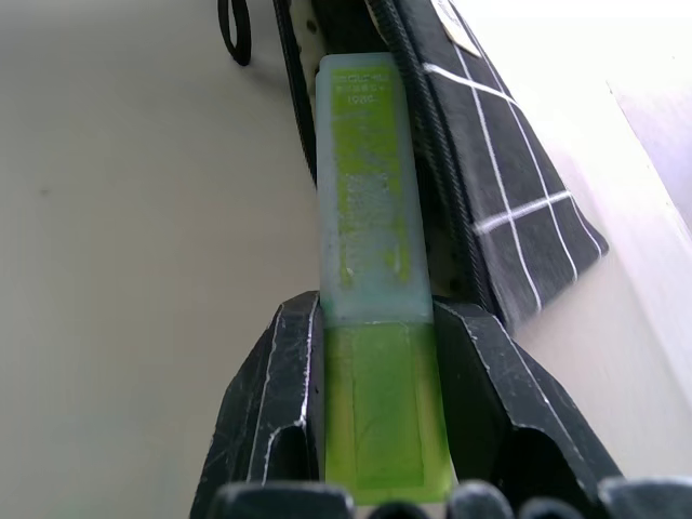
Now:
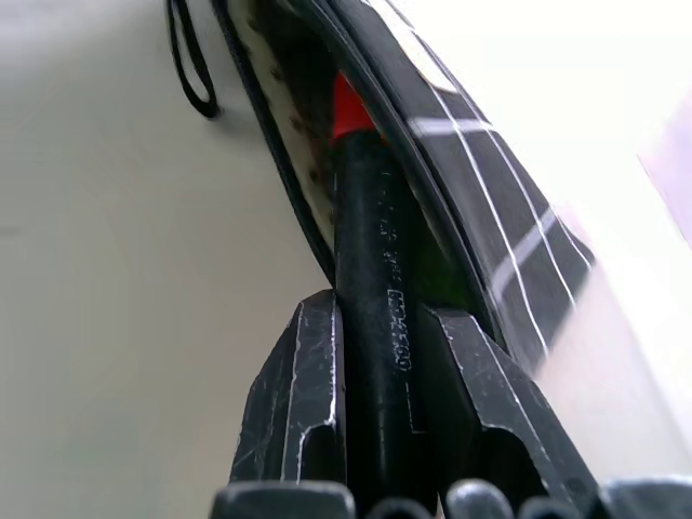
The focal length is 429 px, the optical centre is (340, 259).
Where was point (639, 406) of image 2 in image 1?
[653, 420]
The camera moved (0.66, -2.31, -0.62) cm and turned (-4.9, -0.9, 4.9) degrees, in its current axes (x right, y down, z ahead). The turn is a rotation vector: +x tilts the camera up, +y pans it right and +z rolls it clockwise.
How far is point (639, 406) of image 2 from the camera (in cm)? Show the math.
Match in image 1: (653, 420)
Lens distortion: small
Corrected for the turn = (653, 420) rotated by (4.9, 0.9, -4.9) degrees = (666, 354)
Parallax in y = 354 - 406 = -52 px
Pixels from centre = 354 - 259 = 95 px
Depth = (focal length * move down - pixels from centre * move ahead) / parallax = (429 * (-2.31) - 95 * (-0.62)) / (-52) = (-990.99 - (-58.9)) / (-52) = -932.09 / (-52) = 17.9 cm
